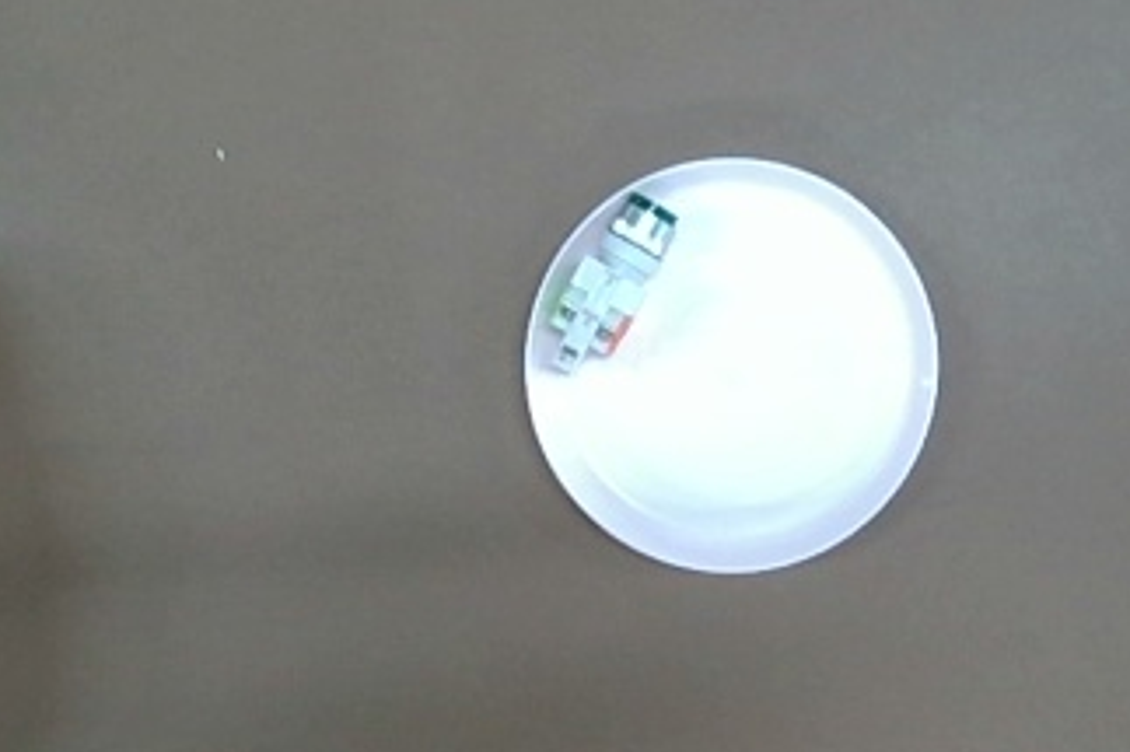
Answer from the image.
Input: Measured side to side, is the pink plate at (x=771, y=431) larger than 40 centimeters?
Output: Nope
